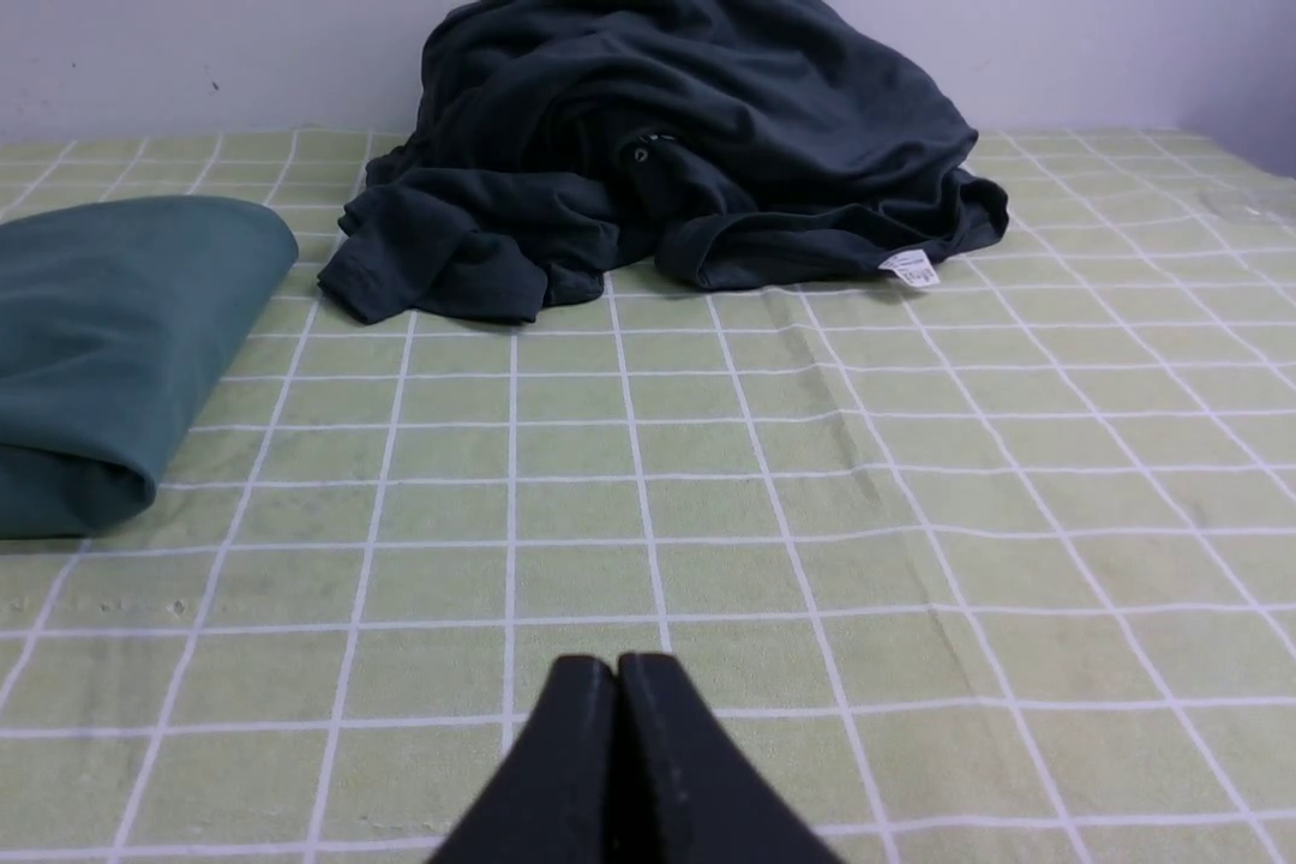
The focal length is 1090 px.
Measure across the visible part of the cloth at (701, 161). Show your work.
True span ≈ 31.3 cm
Edges: (373, 161), (961, 161)
Span in the image = 961 - 373 = 588 px
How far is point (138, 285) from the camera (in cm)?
39.3
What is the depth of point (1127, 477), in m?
0.380
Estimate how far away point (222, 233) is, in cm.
45.5
